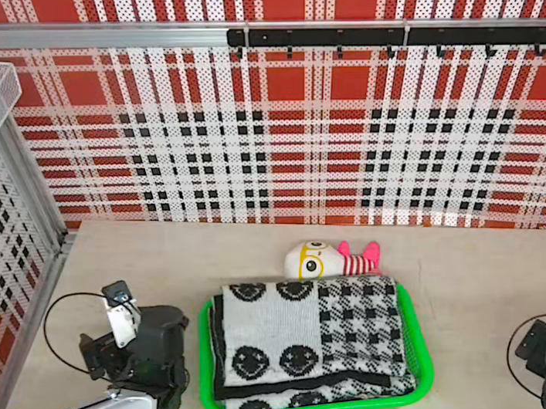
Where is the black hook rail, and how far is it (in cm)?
(540, 38), 90.2 cm
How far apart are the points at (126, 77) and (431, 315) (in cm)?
71.3
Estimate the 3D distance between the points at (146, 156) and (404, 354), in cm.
64.6
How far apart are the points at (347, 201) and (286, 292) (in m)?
0.38
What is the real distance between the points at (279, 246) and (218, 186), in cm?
18.4
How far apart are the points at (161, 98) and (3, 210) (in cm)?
37.7
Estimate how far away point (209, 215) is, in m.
1.27
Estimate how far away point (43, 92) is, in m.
1.01
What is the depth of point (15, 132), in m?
1.07
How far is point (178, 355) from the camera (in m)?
0.77
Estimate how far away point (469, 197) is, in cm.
123.9
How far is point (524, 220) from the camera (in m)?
1.26
